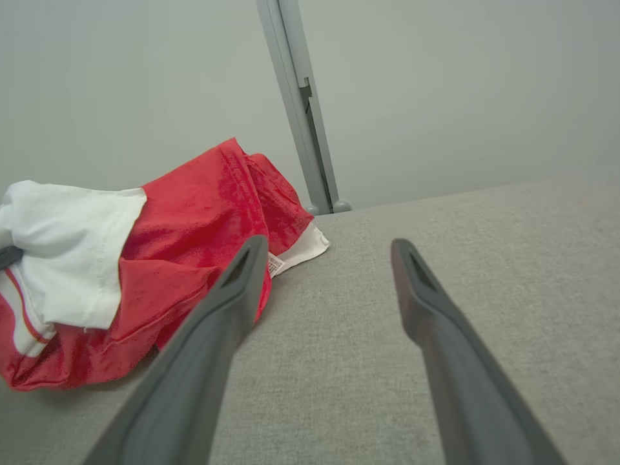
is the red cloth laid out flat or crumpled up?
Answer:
crumpled up
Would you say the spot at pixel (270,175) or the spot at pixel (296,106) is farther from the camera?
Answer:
spot at pixel (296,106)
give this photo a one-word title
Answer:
fabric
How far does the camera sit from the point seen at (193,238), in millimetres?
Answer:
240
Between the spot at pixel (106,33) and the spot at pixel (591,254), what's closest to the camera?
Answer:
spot at pixel (591,254)
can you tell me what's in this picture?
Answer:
a crumpled red and white piece of fabric lies on a grey surface in front of a pale wall with a metal post, with two dark gripper fingers reaching in from the bottom.
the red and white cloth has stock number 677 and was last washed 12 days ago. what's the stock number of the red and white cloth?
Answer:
677
